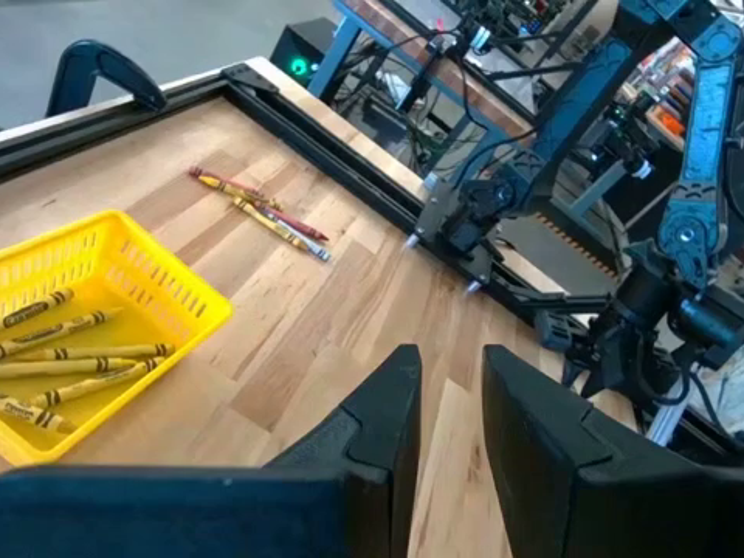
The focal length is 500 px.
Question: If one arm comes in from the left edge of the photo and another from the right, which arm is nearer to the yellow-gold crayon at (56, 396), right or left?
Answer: left

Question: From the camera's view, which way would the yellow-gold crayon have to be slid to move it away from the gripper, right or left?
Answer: left

